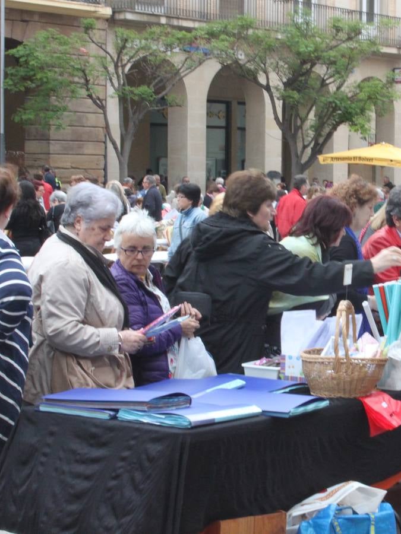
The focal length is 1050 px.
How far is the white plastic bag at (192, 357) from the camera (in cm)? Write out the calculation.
Edges: (173, 372), (217, 372)
Actual span ~ 20.5 cm
Span in pixels = 217 - 173 = 44 px
Depth = focal length * actual span / span in pixels = 1050 * 20.5 / 44 = 489.2 cm
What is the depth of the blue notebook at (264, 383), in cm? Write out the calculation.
Edges: (222, 377), (308, 386)
Actual span ~ 38.4 cm
Span in pixels = sqrt((308 - 222)**2 + (386 - 377)**2) = 86 px
Depth = focal length * actual span / span in pixels = 1050 * 38.4 / 86 = 468.8 cm
